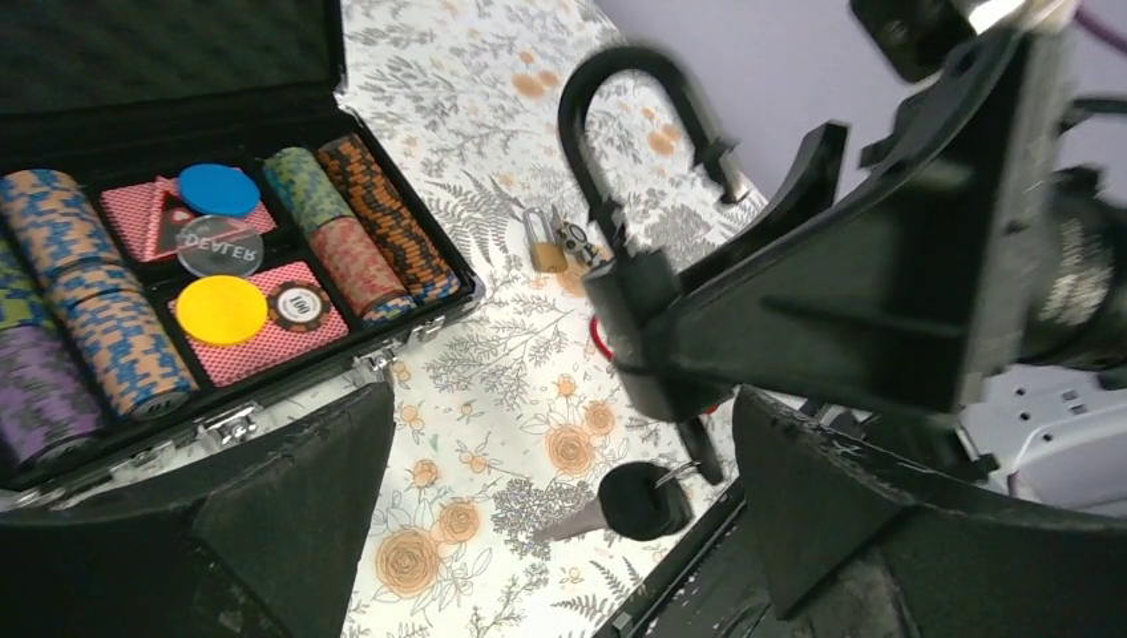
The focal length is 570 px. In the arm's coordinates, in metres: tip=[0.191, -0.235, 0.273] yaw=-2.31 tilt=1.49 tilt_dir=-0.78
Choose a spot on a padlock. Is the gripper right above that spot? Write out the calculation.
Padlock: pixel (635, 313)
Going straight down, the gripper lands at: (371, 579)
Gap right in the image ~ 0.017 m
Gap up in the image ~ 0.023 m
Image right, in the arm's axes = (cos(yaw), sin(yaw)) = (cos(-2.31), sin(-2.31)) = (-0.674, -0.739)
Image up, in the arm's axes = (-sin(yaw), cos(yaw)) = (0.739, -0.674)
Move = gap right * image right + gap up * image up = 0.017 * (-0.674, -0.739) + 0.023 * (0.739, -0.674) = (0.006, -0.028) m
Goal = tip + move = (0.191, -0.235) + (0.006, -0.028) = (0.197, -0.263) m
Length of the move = sqrt(0.006**2 + (-0.028)**2) = 0.029 m
Lined up (within 0.02 m)? 0.029 >= 0.02, so no
